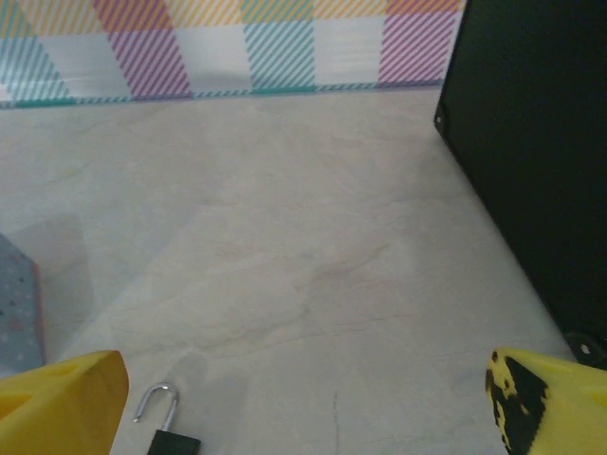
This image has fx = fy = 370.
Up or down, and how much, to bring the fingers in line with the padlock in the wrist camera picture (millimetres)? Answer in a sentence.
I'd say 160 mm down.

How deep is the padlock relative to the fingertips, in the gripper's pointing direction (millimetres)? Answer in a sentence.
It's 88 mm.

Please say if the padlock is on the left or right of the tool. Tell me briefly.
Left, no doubt.

